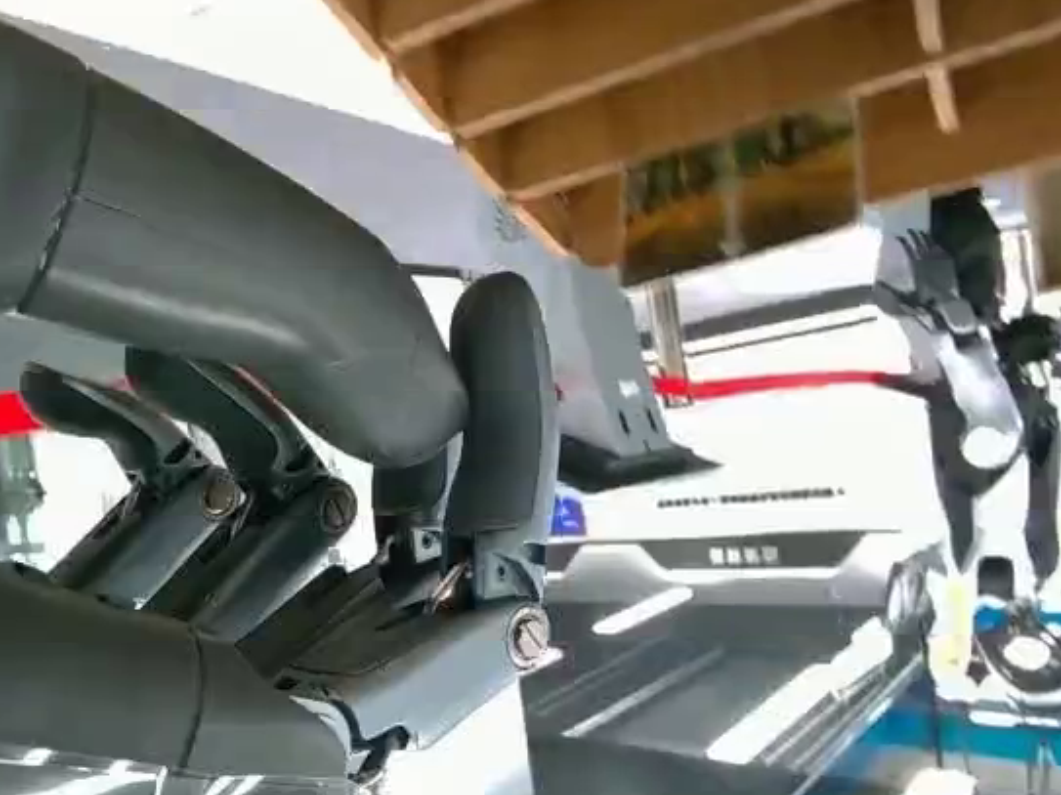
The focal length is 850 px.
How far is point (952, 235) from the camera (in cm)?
186.5
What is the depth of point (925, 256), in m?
1.797
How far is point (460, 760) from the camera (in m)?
3.848
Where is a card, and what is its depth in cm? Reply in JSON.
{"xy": [735, 170], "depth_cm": 18.8}
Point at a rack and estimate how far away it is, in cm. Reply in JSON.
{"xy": [813, 73], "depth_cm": 18.0}
